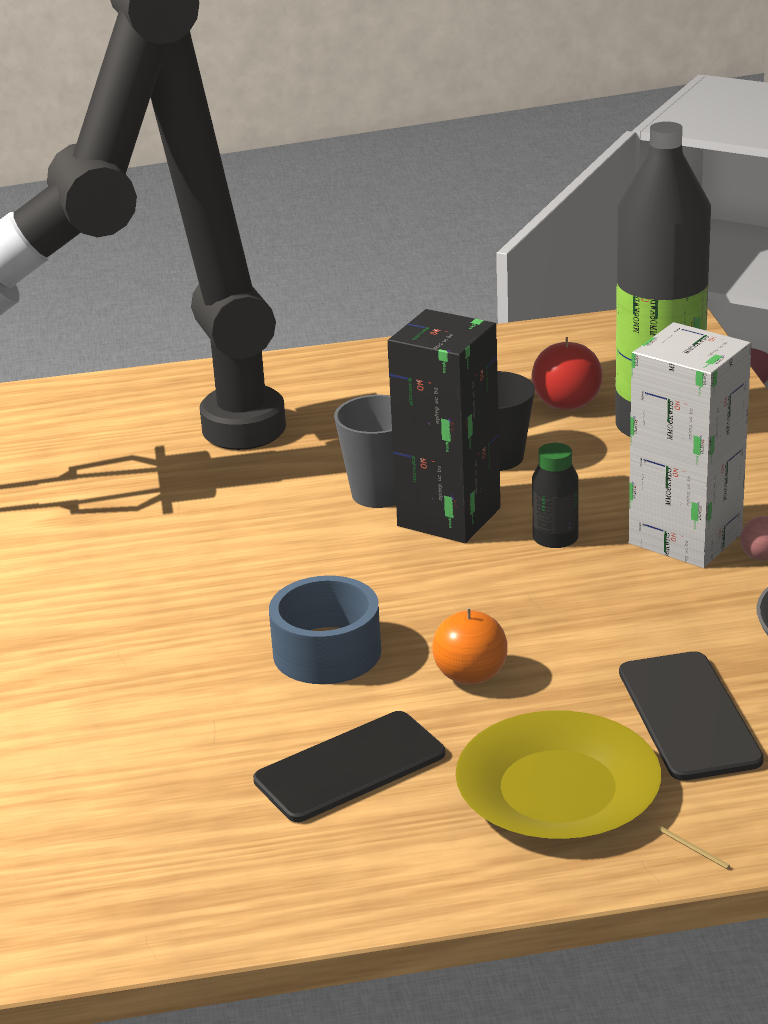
(1) What's the depth to the phone @ x=690, y=716?
Solution: ~1.59m
(2) Which sits further from the lens, the spot at x=102, y=913 or the bottle @ x=659, y=255?
Solution: the bottle @ x=659, y=255
(3) What distance separates the spot at x=229, y=167 from the box @ x=445, y=424?
Solution: ~3.51m
(4) At what distance from the camera does the spot at x=538, y=810 appear?
Solution: ~1.51m
(5) At what distance from the camera does the box @ x=445, y=424 appear?
Solution: ~1.79m
(6) Camera-to-spot at x=590, y=486 range?
Solution: ~1.92m
(7) Find which of the spot at x=60, y=265 and the spot at x=410, y=1011 lies farther from the camera.
Solution: the spot at x=60, y=265
